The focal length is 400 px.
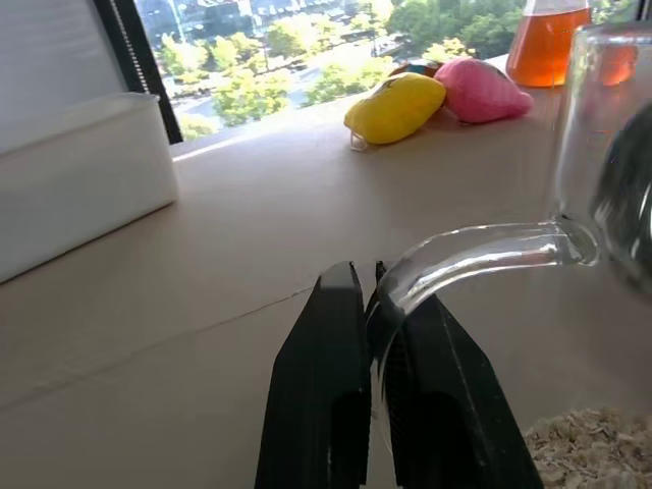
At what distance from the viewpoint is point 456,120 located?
0.432 meters

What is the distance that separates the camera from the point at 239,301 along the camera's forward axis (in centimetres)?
23.3

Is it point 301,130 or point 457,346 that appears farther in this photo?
point 301,130

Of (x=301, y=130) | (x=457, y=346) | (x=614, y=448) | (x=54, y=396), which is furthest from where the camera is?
(x=301, y=130)

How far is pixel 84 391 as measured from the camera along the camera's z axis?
0.197 metres

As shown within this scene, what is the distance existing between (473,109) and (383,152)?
0.324 ft

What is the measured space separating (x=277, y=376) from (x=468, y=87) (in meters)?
0.395

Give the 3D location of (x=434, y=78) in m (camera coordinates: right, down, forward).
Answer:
(0.109, -0.177, 0.413)

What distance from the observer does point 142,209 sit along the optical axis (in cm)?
31.9

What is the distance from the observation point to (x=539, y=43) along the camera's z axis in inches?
17.33

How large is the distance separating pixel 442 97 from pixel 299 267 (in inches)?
10.01

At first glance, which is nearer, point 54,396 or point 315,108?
point 54,396

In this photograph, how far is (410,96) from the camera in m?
0.382

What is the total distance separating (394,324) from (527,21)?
0.502 meters

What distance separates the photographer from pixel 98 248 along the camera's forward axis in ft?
1.048

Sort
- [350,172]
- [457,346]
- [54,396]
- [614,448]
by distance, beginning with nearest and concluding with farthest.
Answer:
1. [457,346]
2. [614,448]
3. [54,396]
4. [350,172]

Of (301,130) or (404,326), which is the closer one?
(404,326)

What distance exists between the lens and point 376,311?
7.7cm

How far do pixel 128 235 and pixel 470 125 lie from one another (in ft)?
1.130

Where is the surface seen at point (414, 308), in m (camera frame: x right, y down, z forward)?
(0.015, 0.011, 0.074)

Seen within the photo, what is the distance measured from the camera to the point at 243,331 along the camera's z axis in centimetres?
21.1

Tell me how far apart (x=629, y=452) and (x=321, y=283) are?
11.2 cm

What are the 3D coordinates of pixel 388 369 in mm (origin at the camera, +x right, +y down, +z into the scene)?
(11, 22, 73)
